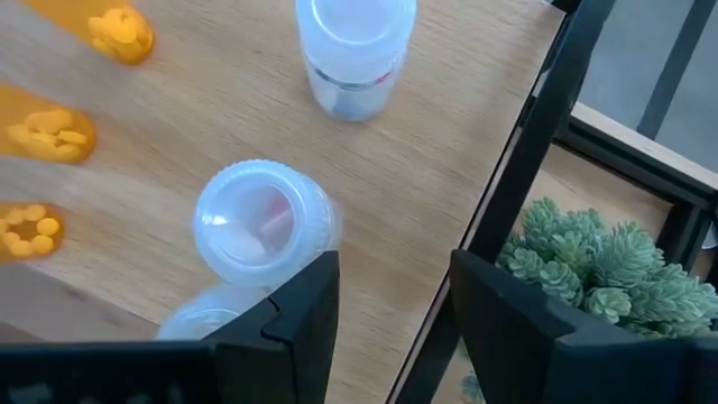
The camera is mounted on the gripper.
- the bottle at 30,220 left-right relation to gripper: left
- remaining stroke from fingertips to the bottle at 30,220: 3.0 cm
